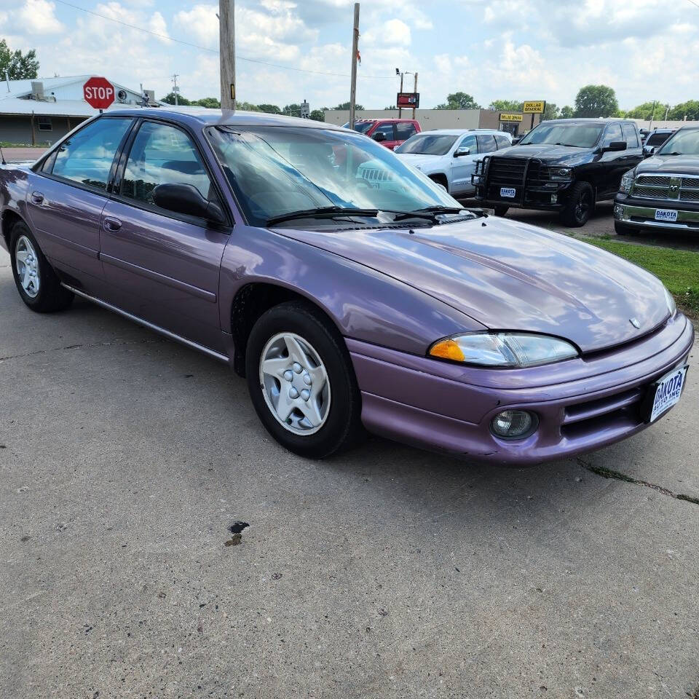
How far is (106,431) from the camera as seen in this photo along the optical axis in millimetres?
3156

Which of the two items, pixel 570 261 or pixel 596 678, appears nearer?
pixel 596 678

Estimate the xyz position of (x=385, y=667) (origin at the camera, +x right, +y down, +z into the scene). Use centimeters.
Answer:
(10, 91, 182)

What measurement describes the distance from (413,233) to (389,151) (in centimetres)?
142

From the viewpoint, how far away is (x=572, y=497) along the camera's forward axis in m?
2.69

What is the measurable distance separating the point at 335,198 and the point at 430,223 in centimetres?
52

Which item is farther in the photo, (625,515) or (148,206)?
(148,206)

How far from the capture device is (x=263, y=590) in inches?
82.6

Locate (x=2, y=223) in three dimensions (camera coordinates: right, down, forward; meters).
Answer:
(-2.75, -1.00, 5.01)

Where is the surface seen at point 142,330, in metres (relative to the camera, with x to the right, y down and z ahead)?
(-1.54, -0.14, 4.68)

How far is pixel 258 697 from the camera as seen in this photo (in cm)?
170

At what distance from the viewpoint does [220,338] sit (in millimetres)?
3201

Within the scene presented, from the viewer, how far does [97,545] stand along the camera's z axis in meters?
2.29

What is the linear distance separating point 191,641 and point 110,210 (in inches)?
105

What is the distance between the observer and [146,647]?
185 cm

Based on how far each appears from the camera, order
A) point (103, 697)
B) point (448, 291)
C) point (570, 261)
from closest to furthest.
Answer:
1. point (103, 697)
2. point (448, 291)
3. point (570, 261)

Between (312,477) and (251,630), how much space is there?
3.04 feet

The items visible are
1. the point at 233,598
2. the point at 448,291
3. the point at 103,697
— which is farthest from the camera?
the point at 448,291

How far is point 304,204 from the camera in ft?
10.3

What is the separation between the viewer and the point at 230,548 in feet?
7.55

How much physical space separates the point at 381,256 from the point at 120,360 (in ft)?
7.25

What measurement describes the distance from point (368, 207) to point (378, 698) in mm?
2328

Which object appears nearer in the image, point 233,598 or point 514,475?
point 233,598
